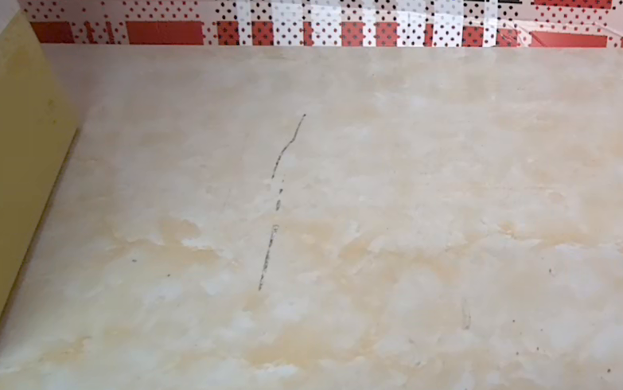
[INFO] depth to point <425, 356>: 9.2 inches
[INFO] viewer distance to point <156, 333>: 11.0 inches
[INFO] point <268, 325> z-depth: 10.5 inches
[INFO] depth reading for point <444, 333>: 9.5 inches
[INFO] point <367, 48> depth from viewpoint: 18.3 inches
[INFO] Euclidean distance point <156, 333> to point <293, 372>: 2.8 inches
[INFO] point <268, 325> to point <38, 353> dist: 3.8 inches
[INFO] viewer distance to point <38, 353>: 11.3 inches
